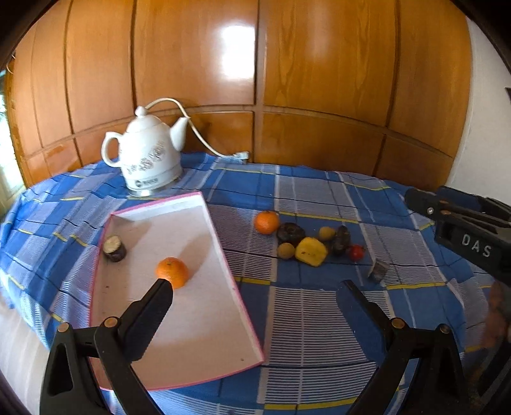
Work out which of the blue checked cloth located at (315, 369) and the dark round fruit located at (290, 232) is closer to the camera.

Looking at the blue checked cloth located at (315, 369) and the dark round fruit located at (290, 232), the camera sits closer to the blue checked cloth.

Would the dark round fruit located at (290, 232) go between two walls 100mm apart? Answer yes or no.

Yes.

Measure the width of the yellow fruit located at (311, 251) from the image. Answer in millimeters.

From the image, the width of the yellow fruit located at (311, 251) is estimated at 45mm.

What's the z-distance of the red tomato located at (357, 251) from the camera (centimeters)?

The camera sees the red tomato located at (357, 251) at a depth of 27.5cm.

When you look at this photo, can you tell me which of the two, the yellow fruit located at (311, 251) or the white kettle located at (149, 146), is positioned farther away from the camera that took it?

Between the yellow fruit located at (311, 251) and the white kettle located at (149, 146), the greater distance from the camera belongs to the white kettle.

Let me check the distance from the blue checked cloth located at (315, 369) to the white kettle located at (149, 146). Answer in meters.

The blue checked cloth located at (315, 369) and the white kettle located at (149, 146) sit about 0.468m from each other.

